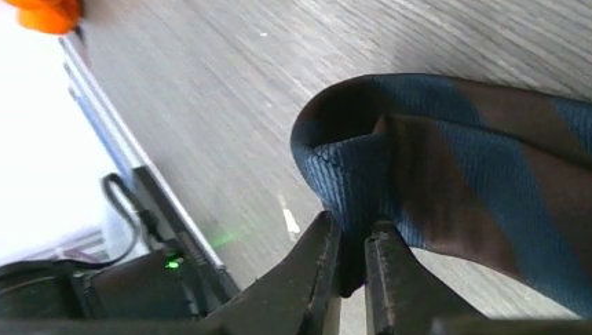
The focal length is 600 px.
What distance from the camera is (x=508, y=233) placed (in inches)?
5.28

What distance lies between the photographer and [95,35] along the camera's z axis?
471 millimetres

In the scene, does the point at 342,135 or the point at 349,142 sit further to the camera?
the point at 342,135

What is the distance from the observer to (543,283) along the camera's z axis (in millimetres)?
131

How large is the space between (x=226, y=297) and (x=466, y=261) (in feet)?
0.77

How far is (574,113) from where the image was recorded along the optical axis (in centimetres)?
11.4

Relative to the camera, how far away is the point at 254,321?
0.08m

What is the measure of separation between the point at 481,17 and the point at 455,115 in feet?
0.08

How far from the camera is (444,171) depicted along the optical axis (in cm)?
14.5

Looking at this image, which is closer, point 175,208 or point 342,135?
point 342,135

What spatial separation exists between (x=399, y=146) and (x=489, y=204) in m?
0.03

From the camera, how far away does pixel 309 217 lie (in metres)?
0.25

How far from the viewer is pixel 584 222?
0.11 metres

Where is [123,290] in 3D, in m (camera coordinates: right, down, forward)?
(-0.105, 0.075, 0.383)

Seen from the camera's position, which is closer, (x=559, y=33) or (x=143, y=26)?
(x=559, y=33)

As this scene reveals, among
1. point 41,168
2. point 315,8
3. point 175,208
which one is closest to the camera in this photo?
point 315,8

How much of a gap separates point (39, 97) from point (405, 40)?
1.796 ft

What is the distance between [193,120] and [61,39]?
0.32 metres

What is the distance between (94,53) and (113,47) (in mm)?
62

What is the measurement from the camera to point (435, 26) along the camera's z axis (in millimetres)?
146

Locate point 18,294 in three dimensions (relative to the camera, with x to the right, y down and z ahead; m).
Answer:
(-0.152, 0.070, 0.349)

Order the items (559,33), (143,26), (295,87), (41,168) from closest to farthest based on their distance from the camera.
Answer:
(559,33) < (295,87) < (143,26) < (41,168)

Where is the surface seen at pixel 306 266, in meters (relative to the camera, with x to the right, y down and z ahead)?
(0.002, 0.017, 0.104)
